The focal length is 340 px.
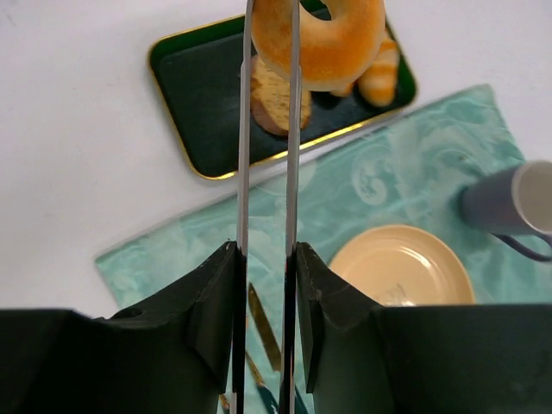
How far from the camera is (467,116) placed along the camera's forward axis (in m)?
0.465

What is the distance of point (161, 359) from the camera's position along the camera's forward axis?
5.4 cm

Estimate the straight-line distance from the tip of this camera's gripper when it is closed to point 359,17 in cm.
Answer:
14.4

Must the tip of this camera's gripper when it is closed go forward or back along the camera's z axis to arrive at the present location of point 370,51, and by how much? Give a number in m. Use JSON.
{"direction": "forward", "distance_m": 0.049}

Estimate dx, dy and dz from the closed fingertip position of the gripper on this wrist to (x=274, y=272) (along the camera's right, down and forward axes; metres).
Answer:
(0.001, 0.055, 0.249)

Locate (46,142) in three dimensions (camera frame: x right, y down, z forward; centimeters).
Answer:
(-26.2, -7.8, 37.7)

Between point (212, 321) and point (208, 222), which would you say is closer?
point (212, 321)

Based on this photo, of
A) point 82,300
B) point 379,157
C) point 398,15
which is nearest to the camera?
point 82,300

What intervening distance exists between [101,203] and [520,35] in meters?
0.633

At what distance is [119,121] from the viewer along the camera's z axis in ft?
1.289

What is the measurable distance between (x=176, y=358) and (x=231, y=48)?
43.9cm

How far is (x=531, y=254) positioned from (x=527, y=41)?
1.088ft

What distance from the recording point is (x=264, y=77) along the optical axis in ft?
1.317

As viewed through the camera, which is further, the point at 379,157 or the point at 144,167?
the point at 379,157

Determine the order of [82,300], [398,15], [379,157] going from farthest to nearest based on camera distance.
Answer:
[398,15] → [379,157] → [82,300]

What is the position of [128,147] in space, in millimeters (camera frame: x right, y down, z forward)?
(-174, -75, 391)

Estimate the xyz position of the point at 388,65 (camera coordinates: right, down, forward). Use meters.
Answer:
(0.139, -0.185, 0.422)

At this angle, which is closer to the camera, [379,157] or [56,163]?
[56,163]

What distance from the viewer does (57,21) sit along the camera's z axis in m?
0.395

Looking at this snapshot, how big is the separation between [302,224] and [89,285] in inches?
9.77

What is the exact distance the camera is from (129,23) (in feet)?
1.343

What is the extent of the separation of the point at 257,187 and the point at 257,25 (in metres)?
0.219

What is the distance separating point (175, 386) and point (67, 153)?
397 mm

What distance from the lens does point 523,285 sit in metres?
0.448

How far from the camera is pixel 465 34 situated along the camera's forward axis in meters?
0.489

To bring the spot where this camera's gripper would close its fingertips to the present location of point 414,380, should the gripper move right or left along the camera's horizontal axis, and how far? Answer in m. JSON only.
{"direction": "right", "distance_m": 0.018}

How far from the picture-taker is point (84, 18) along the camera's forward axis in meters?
0.401
